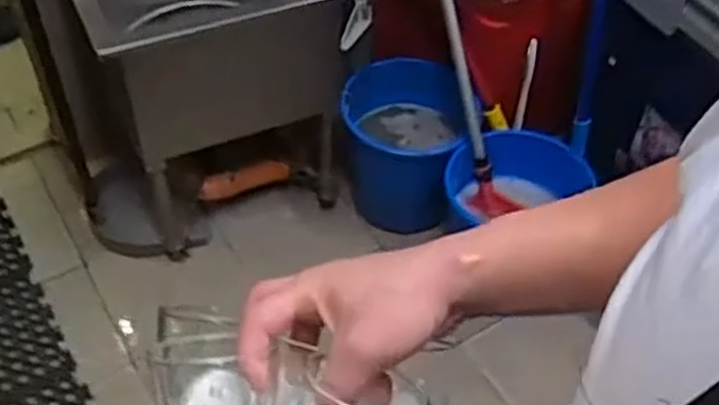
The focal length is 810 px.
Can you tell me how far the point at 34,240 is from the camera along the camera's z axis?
188.1cm

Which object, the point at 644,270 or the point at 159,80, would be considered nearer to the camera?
the point at 644,270

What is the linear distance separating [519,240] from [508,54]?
1.284 metres

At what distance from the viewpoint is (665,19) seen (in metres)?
1.451

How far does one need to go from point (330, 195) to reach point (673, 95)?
0.785 meters

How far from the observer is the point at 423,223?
6.127 feet

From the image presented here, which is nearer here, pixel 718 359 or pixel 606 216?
pixel 718 359

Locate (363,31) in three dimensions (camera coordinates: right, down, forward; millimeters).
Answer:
(11, -427, 2046)

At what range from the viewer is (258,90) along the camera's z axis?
1729 millimetres

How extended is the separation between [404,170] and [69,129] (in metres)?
0.729

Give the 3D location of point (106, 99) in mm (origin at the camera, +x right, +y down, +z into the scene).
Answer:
(-534, -217, 1730)

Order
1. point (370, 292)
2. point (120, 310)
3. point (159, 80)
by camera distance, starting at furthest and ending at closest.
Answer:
point (120, 310) → point (159, 80) → point (370, 292)

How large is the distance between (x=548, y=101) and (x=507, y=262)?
4.642 feet

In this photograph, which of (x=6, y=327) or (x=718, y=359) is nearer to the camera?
(x=718, y=359)

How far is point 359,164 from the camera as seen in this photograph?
1.784m

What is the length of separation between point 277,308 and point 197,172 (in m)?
1.327

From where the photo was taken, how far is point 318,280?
502 mm

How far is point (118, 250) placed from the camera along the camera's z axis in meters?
1.864

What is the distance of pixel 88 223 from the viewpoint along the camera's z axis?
1.863 meters

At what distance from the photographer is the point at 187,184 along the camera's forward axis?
1.818 metres

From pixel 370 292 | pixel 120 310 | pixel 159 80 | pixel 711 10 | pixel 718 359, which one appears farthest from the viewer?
pixel 120 310

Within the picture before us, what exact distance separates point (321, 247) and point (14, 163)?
31.41 inches

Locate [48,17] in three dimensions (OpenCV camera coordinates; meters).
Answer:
(-0.613, -0.363, 1.620)
